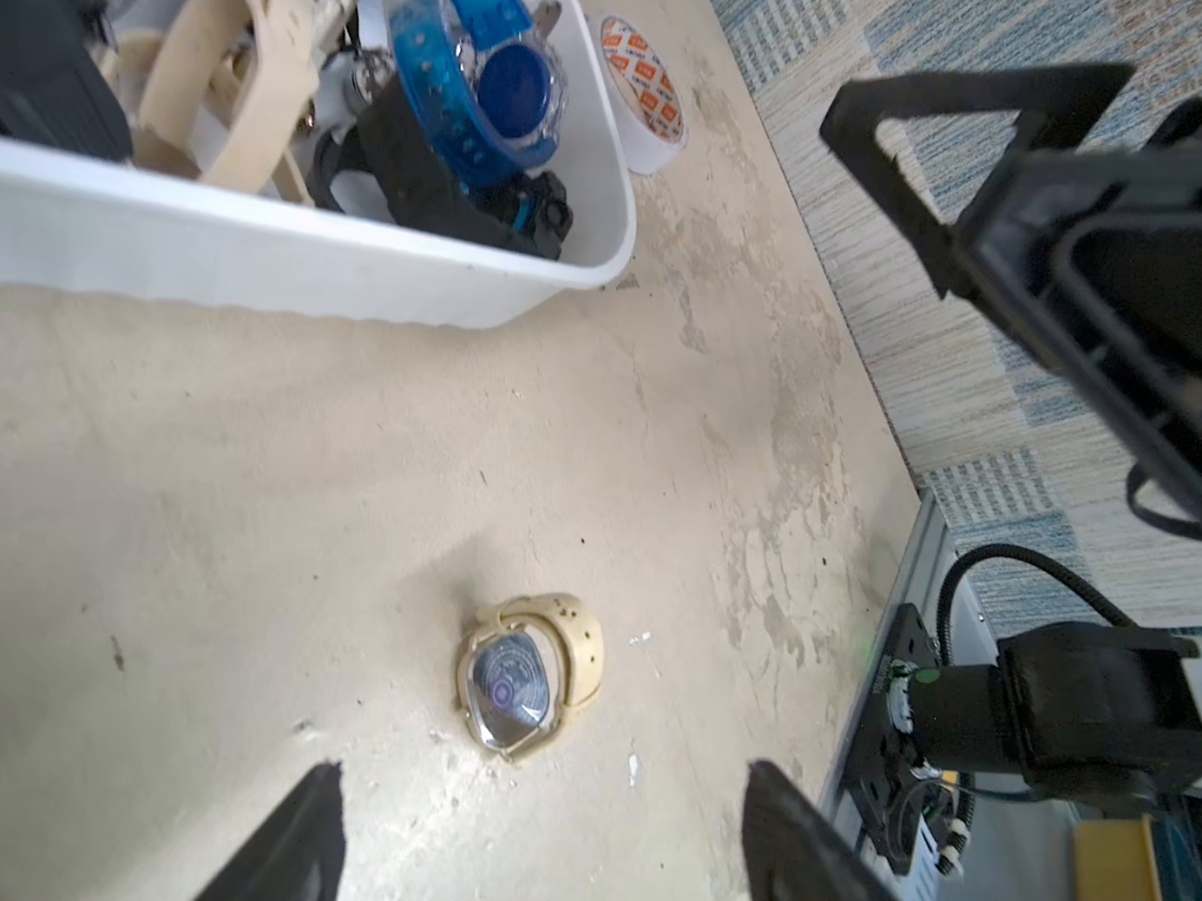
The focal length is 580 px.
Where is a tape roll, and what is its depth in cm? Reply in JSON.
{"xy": [646, 86], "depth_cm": 39.4}
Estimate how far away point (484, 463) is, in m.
0.224
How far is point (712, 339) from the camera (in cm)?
37.6
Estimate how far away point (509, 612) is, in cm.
18.4
